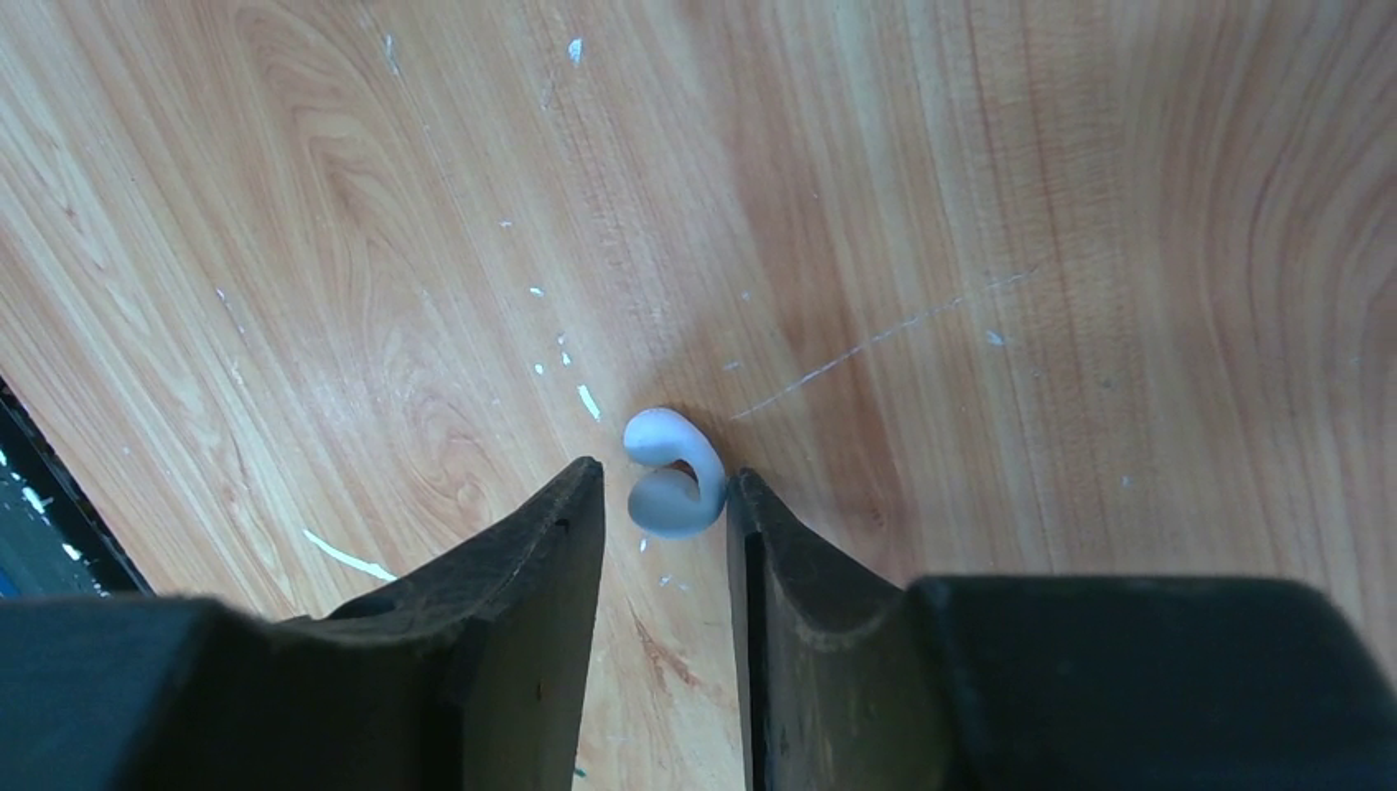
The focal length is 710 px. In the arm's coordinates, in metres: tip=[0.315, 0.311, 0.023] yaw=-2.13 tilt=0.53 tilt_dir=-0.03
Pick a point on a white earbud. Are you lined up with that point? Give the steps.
White earbud: pixel (676, 503)
Where the gripper would land: (669, 467)
Error right in the image ≈ 0.003 m
Error up in the image ≈ -0.006 m
Image right, in the arm's axes = (cos(yaw), sin(yaw)) = (cos(-2.13), sin(-2.13)) = (-0.531, -0.848)
Image up, in the arm's axes = (-sin(yaw), cos(yaw)) = (0.848, -0.531)
Move = error right · image right + error up · image up = 0.003 · (-0.531, -0.848) + (-0.006) · (0.848, -0.531) = (-0.007, 0.001) m
New position = tip + move = (0.315, 0.311) + (-0.007, 0.001) = (0.308, 0.312) m
Distance to move = √((-0.007)² + 0.001²) = 0.007 m
Lined up (within 0.02 m)? 0.007 < 0.02, so yes
